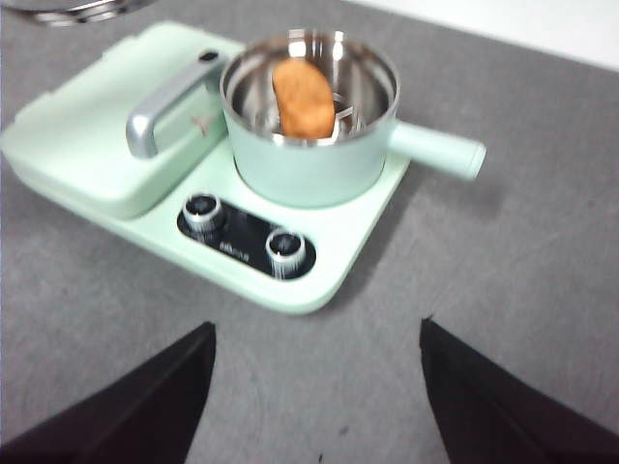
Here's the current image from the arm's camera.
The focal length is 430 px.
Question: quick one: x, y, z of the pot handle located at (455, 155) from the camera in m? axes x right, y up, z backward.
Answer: 0.115, 0.063, -0.364

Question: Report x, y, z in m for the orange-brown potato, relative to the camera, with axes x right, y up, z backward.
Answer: -0.011, 0.117, -0.375

